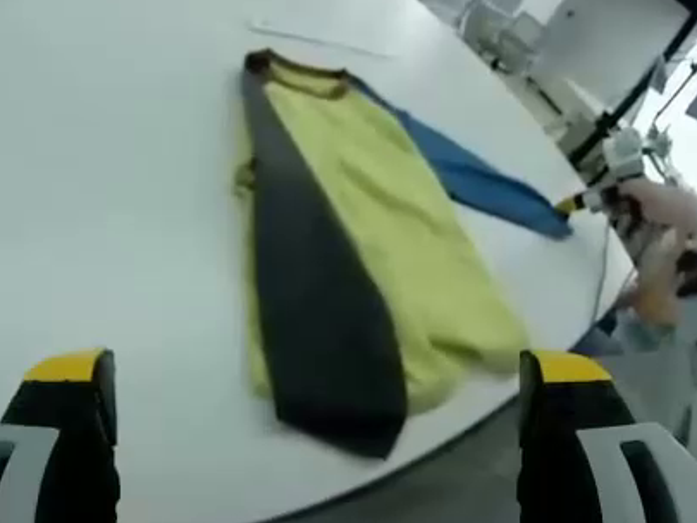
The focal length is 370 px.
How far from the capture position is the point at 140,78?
0.312 meters

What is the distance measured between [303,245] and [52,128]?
10.16 inches

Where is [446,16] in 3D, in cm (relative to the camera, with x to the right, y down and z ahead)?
(74.4, -168.4, 209.2)

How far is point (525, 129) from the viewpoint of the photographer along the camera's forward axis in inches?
28.93

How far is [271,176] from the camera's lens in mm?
288

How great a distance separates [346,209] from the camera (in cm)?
33.2

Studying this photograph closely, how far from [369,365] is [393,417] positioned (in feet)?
0.134

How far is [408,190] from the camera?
0.384m

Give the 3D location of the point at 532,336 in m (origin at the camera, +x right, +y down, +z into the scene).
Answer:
(0.210, 0.092, 0.375)

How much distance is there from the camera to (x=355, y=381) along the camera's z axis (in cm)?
23.5

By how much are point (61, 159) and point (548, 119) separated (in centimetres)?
468.6

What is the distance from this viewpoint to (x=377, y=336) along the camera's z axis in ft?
0.860

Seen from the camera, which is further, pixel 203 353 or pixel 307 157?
pixel 307 157

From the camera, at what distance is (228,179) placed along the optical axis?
301 millimetres

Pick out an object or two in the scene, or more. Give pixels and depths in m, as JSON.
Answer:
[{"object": "white round table", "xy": [9, 143], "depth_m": 0.205}, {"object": "blue sleeve", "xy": [481, 179], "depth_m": 0.488}, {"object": "dark grey panel", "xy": [308, 279], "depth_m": 0.263}, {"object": "garment", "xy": [394, 226], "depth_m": 0.357}]

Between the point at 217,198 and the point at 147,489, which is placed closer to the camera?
the point at 147,489

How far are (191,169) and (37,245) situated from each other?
151mm

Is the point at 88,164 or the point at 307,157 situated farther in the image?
the point at 307,157
